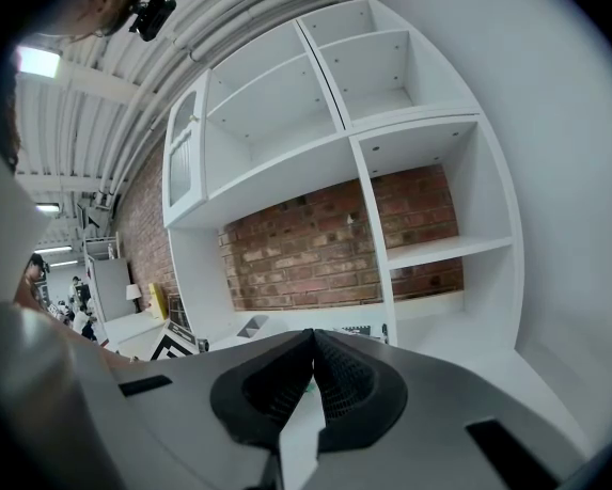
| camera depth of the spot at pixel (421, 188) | 49 cm |
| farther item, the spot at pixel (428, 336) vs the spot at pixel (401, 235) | The spot at pixel (401, 235) |
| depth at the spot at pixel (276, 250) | 71 cm |
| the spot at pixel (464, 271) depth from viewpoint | 36 cm |
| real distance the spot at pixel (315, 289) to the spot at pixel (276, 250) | 24 cm |
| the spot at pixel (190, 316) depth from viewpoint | 54 cm |
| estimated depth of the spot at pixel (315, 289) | 65 cm |
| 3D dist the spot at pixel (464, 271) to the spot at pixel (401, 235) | 24 cm |
